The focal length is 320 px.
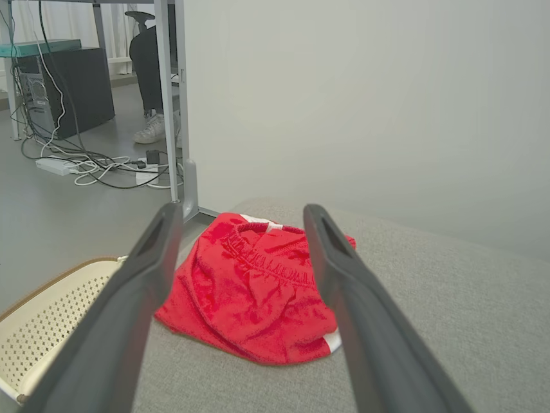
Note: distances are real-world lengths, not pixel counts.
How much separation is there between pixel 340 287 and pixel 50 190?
1594 mm

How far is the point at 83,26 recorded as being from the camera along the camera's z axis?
2.512 m

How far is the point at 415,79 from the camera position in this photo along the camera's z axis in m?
0.645

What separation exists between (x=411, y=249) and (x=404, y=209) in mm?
361

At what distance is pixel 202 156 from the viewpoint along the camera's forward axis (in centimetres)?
96.7

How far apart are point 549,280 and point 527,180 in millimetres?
324

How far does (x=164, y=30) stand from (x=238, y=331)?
96.8 centimetres

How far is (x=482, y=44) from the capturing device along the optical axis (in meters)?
0.577

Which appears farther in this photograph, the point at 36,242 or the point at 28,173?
the point at 28,173

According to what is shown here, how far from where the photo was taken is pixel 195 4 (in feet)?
2.467

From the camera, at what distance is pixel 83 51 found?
179.6 centimetres

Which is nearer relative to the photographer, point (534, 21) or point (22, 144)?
point (534, 21)

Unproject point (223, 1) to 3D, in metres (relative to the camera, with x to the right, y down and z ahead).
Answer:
(-0.123, -0.494, 0.722)

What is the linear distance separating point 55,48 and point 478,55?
202.6cm

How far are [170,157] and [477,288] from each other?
40.11 inches

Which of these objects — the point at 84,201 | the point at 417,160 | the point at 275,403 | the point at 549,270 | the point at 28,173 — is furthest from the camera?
the point at 28,173

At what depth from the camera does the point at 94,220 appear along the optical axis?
1124 millimetres

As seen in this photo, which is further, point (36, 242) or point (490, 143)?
point (36, 242)

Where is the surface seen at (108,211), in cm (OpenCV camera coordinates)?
(-65.0, 1.9, 117.8)

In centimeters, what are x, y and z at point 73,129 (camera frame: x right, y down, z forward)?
(-125.8, -47.6, 183.3)

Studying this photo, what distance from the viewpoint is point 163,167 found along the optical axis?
4.854 ft

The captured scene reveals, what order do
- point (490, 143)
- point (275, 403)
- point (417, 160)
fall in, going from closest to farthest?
point (275, 403) → point (490, 143) → point (417, 160)

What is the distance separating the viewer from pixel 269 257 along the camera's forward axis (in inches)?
13.33
